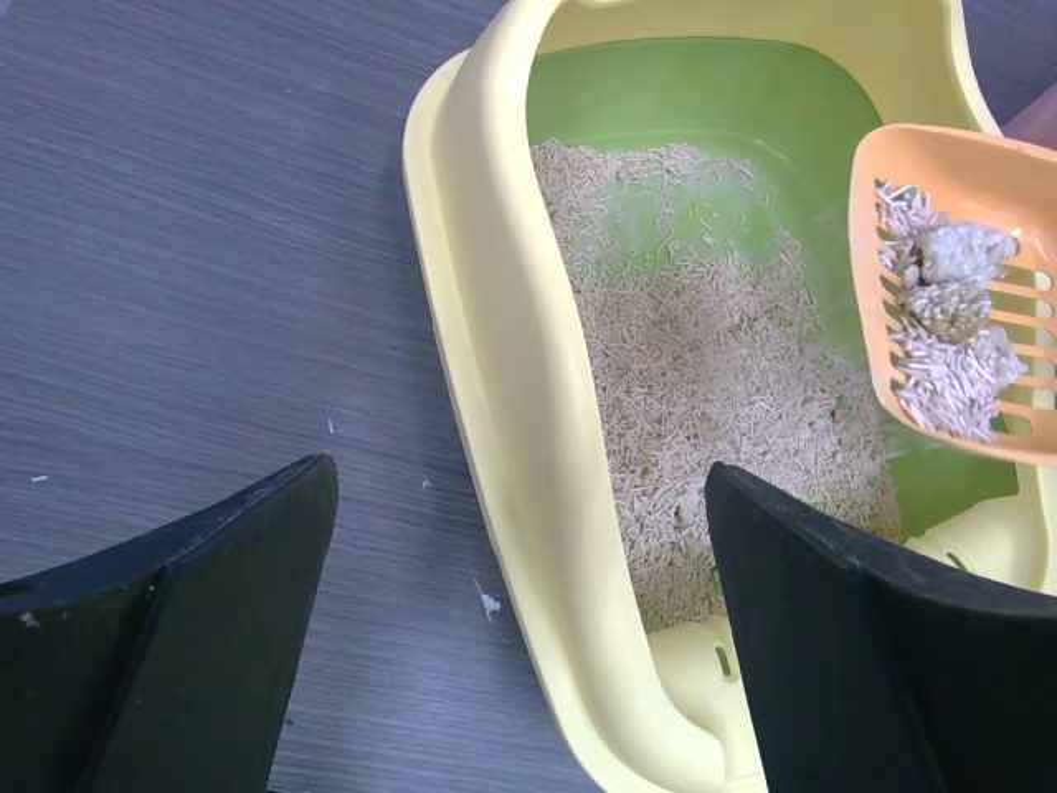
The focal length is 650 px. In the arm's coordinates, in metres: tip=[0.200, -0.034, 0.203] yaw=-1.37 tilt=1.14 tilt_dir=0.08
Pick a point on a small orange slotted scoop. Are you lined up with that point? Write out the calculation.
Small orange slotted scoop: at (922, 180)
Going straight down, the gripper lands at: (428, 519)
Gap right in the picture ≈ 0.136 m
Gap up in the picture ≈ 0.102 m
Picture right, in the arm's axes = (cos(yaw), sin(yaw)) = (cos(-1.37), sin(-1.37)) = (0.199, -0.980)
Picture up, in the arm's axes = (-sin(yaw), cos(yaw)) = (0.980, 0.199)
Move = gap right × picture right + gap up × picture up = 0.136 × (0.199, -0.980) + 0.102 × (0.980, 0.199) = (0.127, -0.113) m
New position = tip + move = (0.200, -0.034) + (0.127, -0.113) = (0.327, -0.147) m
Length of the move = √(0.127² + (-0.113)²) = 0.170 m
Lined up (within 0.02 m)? 0.170 ≥ 0.02, so no
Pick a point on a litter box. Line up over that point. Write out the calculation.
Litter box: at (777, 83)
Going straight down, the gripper lands at: (428, 519)
Gap right in the picture ≈ 0.178 m
Gap up in the picture ≈ 0.244 m
Picture right, in the arm's axes = (cos(yaw), sin(yaw)) = (cos(-1.37), sin(-1.37)) = (0.199, -0.980)
Picture up, in the arm's axes = (-sin(yaw), cos(yaw)) = (0.980, 0.199)
Move = gap right × picture right + gap up × picture up = 0.178 × (0.199, -0.980) + 0.244 × (0.980, 0.199) = (0.275, -0.126) m
New position = tip + move = (0.200, -0.034) + (0.275, -0.126) = (0.475, -0.160) m
Length of the move = √(0.275² + (-0.126)²) = 0.302 m
Already lined up (within 0.02 m)? 0.302 ≥ 0.02, so no
